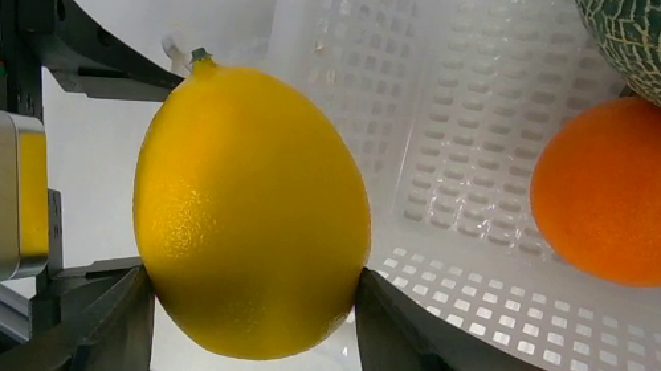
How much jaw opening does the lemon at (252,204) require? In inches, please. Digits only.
2.5
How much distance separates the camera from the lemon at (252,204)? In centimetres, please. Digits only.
12.3
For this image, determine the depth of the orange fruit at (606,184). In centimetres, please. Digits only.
19.0
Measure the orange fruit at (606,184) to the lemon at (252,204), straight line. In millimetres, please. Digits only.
147
